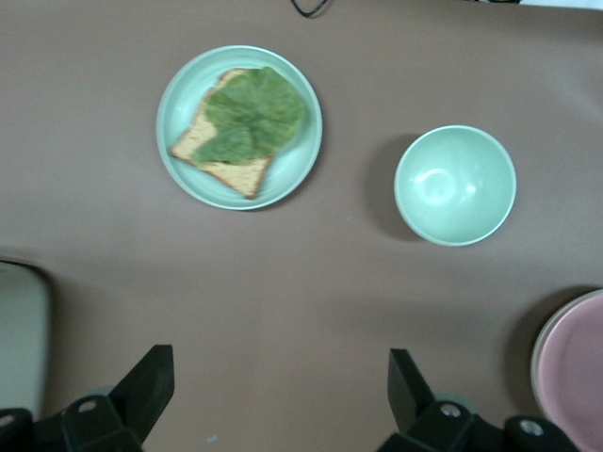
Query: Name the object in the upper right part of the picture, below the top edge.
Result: It is an empty mint-green bowl.
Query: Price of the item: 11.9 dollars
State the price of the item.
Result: 11.9 dollars
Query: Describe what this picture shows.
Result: A robot gripper's two black fingers reach over a grey-brown surface holding a plate with bread and a green leaf, an empty mint-green bowl and a pink dish at the right edge.
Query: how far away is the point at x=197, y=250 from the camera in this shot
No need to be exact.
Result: 47 centimeters, roughly.
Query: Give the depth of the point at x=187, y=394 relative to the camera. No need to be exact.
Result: 47 centimeters.
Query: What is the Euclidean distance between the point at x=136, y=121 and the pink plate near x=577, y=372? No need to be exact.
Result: Roughly 63 centimeters in a straight line.
